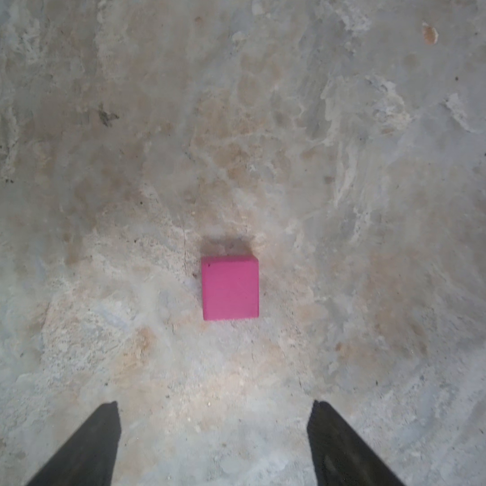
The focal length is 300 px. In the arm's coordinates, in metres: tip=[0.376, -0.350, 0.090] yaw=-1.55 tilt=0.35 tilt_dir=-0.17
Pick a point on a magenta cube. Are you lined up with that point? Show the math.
Magenta cube: at (230, 289)
Spot straight below the gripper: (204, 319)
Error right in the picture ≈ 0.013 m
Error up in the picture ≈ 0.021 m
Picture right, in the arm's axes = (cos(yaw), sin(yaw)) = (cos(-1.55), sin(-1.55)) = (0.021, -1.000)
Picture up, in the arm's axes = (-sin(yaw), cos(yaw)) = (1.000, 0.021)
Move = error right × picture right + error up × picture up = 0.013 × (0.021, -1.000) + 0.021 × (1.000, 0.021) = (0.021, -0.013) m
Target = tip + move = (0.376, -0.350) + (0.021, -0.013) = (0.397, -0.363) m
Distance to move = √(0.021² + (-0.013)²) = 0.025 m
Lined up (within 0.02 m)? 0.025 ≥ 0.02, so no
